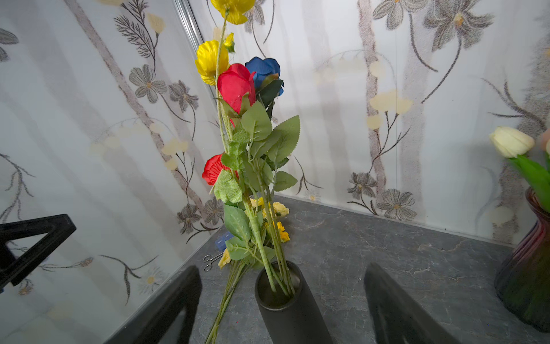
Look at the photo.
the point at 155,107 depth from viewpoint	61 centimeters
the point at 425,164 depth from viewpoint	48 centimeters
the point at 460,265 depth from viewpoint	44 centimeters
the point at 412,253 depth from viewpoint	49 centimeters
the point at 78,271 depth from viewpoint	51 centimeters
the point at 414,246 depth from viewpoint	50 centimeters
